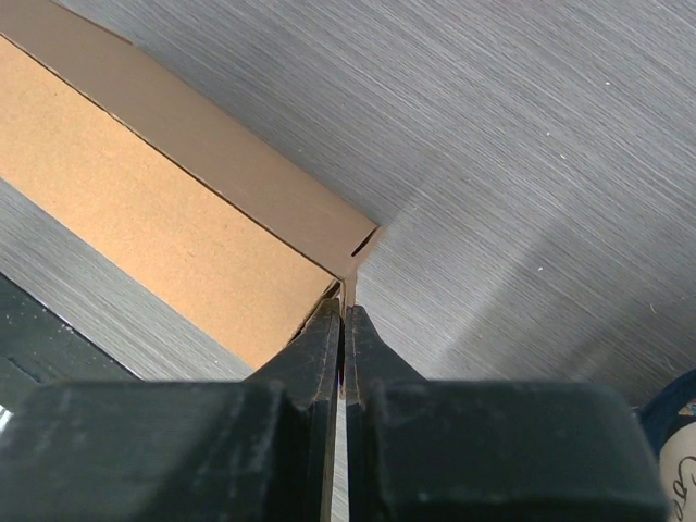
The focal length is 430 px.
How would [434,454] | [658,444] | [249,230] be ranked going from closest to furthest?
[434,454] → [249,230] → [658,444]

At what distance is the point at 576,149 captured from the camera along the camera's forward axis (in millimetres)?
335

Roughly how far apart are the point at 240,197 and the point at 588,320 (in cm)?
30.2

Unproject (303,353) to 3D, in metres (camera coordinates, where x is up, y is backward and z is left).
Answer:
(-0.021, -0.095, 0.010)

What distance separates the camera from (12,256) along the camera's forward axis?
0.384 metres

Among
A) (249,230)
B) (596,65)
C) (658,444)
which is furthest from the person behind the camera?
(596,65)

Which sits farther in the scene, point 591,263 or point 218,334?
point 591,263

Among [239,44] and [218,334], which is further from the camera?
[239,44]

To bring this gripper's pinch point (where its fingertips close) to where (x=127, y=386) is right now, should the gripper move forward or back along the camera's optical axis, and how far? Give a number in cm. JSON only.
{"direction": "back", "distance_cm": 11.5}

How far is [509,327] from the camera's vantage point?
352 millimetres

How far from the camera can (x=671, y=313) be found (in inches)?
13.40

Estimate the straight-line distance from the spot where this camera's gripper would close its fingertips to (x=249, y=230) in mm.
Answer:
52

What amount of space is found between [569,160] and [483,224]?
0.274 feet

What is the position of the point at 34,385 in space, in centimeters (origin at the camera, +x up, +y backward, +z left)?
(-11.6, -39.1, 29.3)

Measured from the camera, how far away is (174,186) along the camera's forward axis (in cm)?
17.3

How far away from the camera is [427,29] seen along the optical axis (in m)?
0.336

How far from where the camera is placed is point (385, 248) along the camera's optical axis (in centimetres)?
35.5

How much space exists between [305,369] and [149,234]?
0.124 m

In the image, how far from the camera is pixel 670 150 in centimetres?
32.9

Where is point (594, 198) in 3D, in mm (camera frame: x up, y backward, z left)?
(50, -337, -195)

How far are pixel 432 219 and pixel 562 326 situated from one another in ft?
0.458

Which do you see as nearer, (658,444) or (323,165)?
(658,444)

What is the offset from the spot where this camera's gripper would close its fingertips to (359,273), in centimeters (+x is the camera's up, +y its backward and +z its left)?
(0.7, -21.0, -1.1)

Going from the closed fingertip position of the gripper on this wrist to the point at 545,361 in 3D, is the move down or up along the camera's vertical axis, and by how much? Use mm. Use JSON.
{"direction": "down", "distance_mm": 66}

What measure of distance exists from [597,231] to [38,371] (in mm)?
506

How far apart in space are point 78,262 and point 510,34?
0.414m

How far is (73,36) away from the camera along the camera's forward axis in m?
0.234
